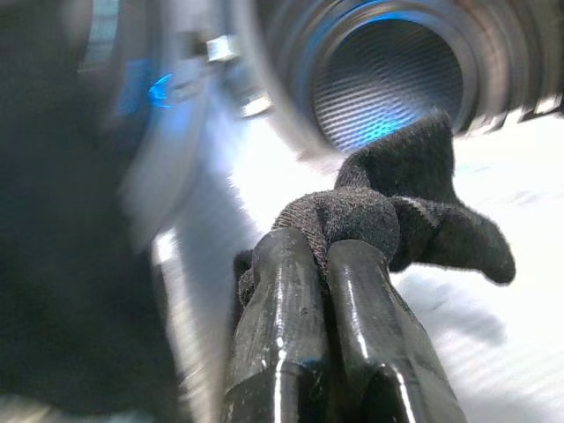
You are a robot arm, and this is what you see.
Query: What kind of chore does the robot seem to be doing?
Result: Handling laundry
Query: How far away does the dark sock seen at [397, 211] sit from the point where this was shot? I need it in cm. Round it.
Result: The dark sock seen at [397, 211] lies at roughly 11 centimetres from the camera.
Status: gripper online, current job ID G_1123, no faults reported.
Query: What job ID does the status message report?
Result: G_1123
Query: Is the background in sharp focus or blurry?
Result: Blurry
Query: Please report the distance between the lens and the lit drum seen at [388, 89]. I need it in cm. Round it.
Result: The range from the camera to the lit drum seen at [388, 89] is 63 centimetres.
Query: Tell me the distance between the dark sock seen at [397, 211] and the lit drum seen at [388, 89]. I need it in cm. Round it.
Result: Between the dark sock seen at [397, 211] and the lit drum seen at [388, 89], the distance is 59 centimetres.
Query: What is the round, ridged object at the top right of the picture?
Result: It looks like the drum of a laundry machine.
